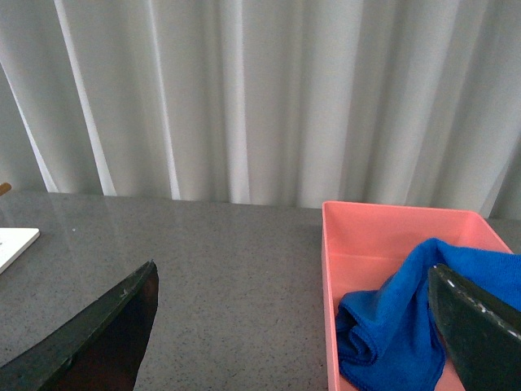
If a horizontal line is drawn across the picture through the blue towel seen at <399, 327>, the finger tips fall above it.
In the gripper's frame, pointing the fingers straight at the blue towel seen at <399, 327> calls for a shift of 0.16 m to the right and 0.27 m down.
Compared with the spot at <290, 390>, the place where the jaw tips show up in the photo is higher.
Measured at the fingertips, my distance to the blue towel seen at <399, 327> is 0.37 m.
